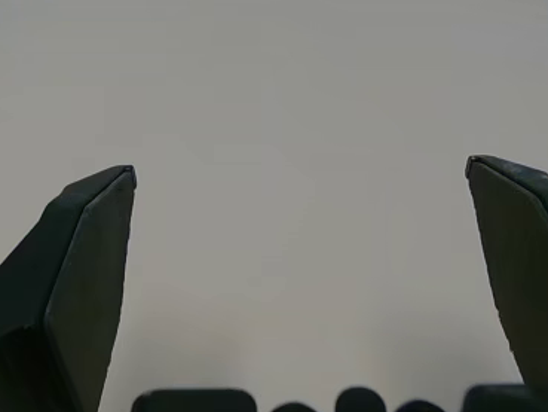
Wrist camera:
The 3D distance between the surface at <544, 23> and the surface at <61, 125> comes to 281mm.
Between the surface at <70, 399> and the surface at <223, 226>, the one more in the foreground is the surface at <70, 399>.
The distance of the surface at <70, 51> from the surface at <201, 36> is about 71mm.
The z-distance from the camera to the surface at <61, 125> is 253mm.
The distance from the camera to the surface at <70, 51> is 304mm.
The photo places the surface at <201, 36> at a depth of 322mm.
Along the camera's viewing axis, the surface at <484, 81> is 292mm out.
